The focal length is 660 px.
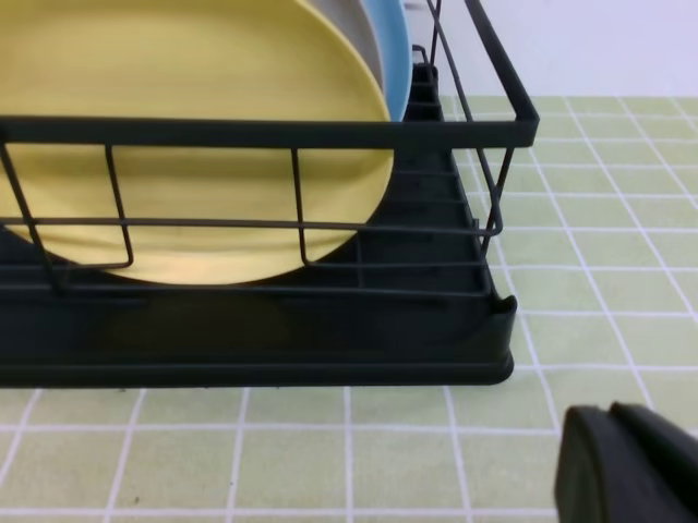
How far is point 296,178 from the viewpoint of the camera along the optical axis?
301 mm

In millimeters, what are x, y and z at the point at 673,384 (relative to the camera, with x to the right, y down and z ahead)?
(183, 56, 364)

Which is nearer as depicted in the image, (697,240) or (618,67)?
(697,240)

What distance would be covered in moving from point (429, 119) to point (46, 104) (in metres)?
0.332

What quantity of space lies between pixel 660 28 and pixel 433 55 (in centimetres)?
20.9

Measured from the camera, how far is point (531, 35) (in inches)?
23.41

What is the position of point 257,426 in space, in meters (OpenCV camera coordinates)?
(-0.038, 0.070, 0.319)

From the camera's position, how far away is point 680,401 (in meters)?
0.355

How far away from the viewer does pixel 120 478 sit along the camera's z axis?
292 mm

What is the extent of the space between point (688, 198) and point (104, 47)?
16.98 inches

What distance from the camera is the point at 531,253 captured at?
44.3cm

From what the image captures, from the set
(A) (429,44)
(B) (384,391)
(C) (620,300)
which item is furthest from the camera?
(A) (429,44)

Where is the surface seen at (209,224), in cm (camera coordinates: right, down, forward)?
(-6.1, -2.7, 31.7)

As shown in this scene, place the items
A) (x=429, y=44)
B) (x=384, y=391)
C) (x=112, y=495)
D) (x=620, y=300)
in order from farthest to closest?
(x=429, y=44) → (x=620, y=300) → (x=384, y=391) → (x=112, y=495)

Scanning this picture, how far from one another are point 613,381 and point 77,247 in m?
0.288

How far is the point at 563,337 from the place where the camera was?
38.3 centimetres

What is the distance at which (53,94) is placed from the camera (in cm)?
28.9

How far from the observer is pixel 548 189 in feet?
1.660

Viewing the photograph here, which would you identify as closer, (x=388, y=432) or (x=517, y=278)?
(x=388, y=432)

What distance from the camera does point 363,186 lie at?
1.072 feet

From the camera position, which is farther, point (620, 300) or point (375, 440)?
point (620, 300)

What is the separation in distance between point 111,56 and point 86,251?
97mm

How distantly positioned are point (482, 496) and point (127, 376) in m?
0.178
